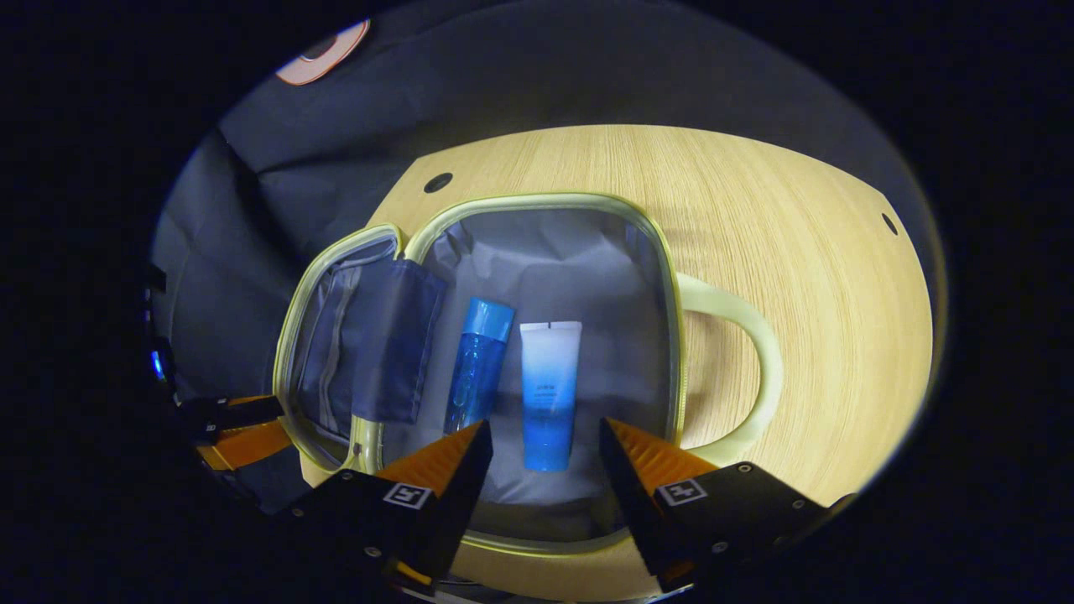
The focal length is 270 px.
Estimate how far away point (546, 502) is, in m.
0.156
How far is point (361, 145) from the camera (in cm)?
33.4
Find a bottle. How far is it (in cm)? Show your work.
Location: (477, 365)
Endpoints: (455, 364), (499, 374)
Apparent span = √((499 − 455)² + (374 − 364)²) = 45 px
Actual span ≈ 3.7 cm
Depth = focal length × actual span ÷ apparent span = 270 × 3.7 ÷ 45 = 22.2 cm
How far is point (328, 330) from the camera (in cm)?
27.4
